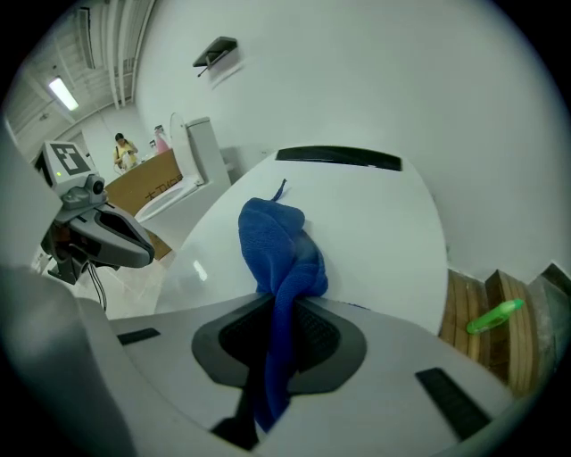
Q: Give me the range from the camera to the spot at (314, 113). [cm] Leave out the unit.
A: 41.2
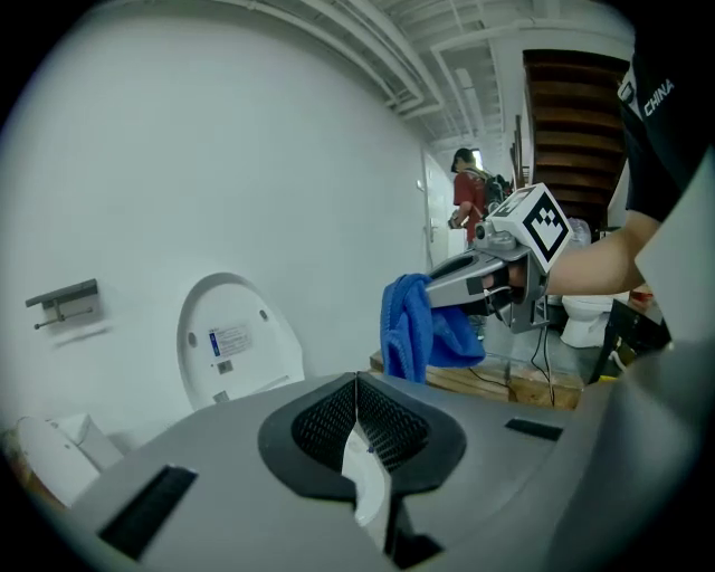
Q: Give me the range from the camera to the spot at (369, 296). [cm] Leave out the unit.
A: 124.7
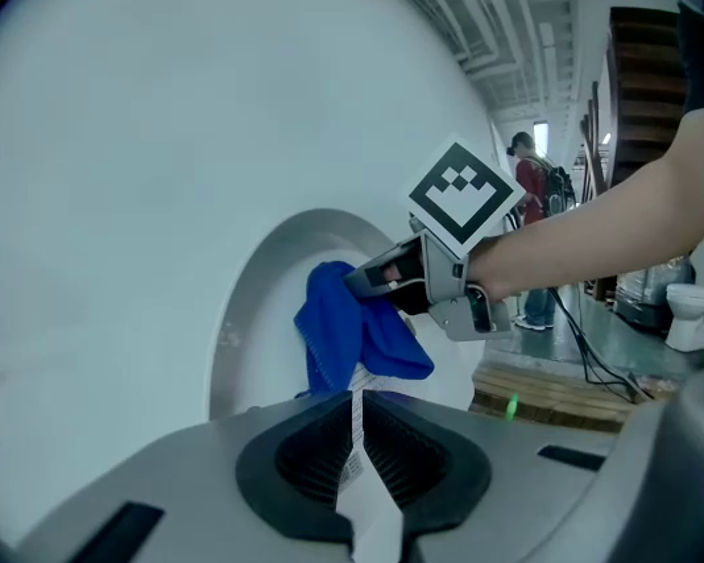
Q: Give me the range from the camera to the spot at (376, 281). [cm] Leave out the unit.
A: 18.8
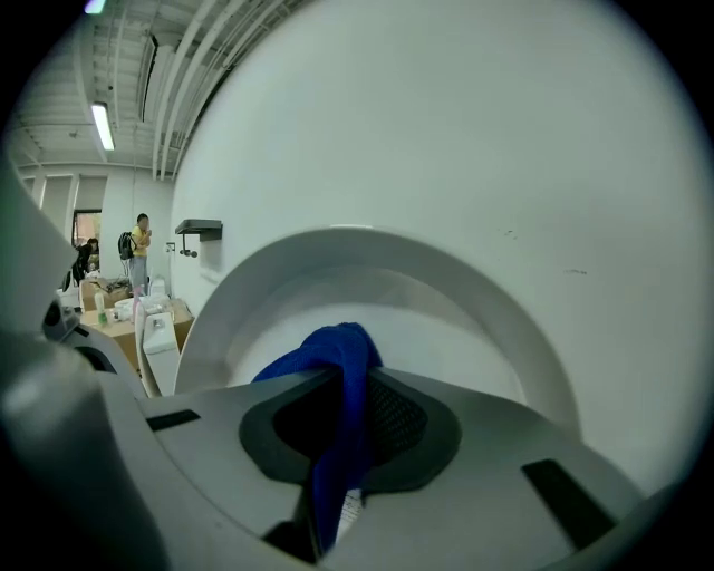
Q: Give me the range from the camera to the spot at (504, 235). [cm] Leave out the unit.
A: 10.5
